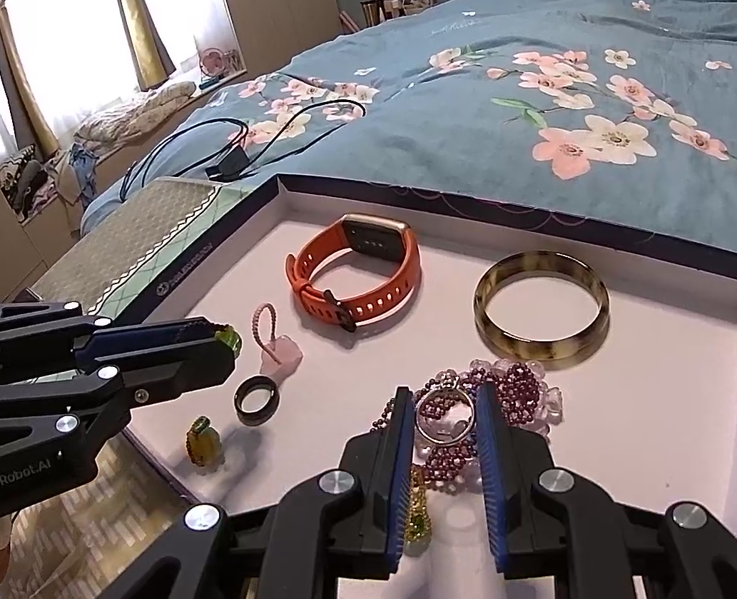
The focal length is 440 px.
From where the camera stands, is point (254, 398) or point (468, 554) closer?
point (468, 554)

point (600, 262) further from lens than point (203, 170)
no

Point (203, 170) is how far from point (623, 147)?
64.2 centimetres

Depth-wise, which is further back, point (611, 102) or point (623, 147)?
point (611, 102)

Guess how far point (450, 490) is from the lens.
14.4 centimetres

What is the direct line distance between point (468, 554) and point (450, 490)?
2.5 centimetres

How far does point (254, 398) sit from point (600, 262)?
17.6 centimetres

